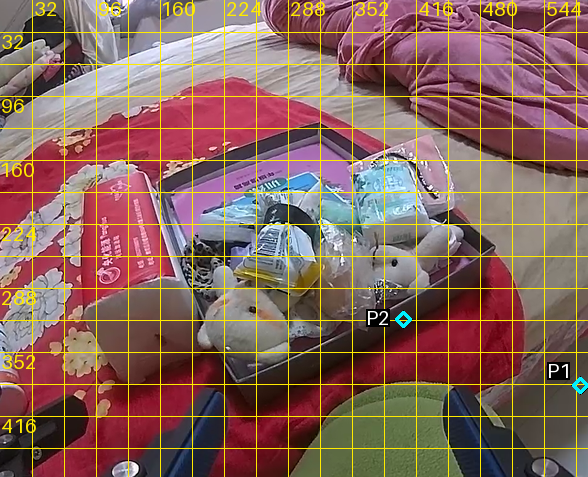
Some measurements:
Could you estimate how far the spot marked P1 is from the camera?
61.0 cm
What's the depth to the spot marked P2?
25.8 cm
